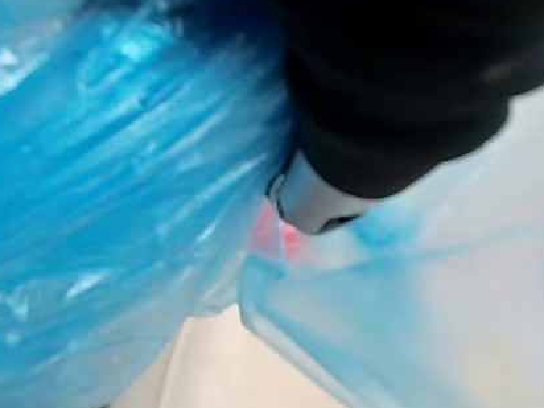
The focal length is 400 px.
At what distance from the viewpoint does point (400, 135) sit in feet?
0.234

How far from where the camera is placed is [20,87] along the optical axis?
0.257 ft

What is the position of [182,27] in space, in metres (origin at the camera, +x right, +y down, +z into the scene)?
(-0.018, -0.035, 0.077)

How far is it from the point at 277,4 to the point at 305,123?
0.87 inches

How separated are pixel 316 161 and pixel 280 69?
21mm

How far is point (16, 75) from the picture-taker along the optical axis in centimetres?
7.8

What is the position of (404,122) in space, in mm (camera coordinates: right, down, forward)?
(23, -14, 69)

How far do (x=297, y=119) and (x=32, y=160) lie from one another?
5.5 centimetres

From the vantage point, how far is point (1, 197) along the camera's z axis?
0.076 meters

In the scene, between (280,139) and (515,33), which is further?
(280,139)

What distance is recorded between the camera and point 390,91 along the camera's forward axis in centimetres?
6.4

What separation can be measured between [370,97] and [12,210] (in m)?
0.072

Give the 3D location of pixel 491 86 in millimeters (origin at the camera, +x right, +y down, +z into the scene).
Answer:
(34, -18, 62)

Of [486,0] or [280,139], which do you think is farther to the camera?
[280,139]

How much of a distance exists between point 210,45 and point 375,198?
0.048 meters

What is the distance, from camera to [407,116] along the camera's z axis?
0.068 meters

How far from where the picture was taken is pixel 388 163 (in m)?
0.076

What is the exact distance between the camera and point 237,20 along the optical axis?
0.248ft

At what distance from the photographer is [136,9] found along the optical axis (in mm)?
78
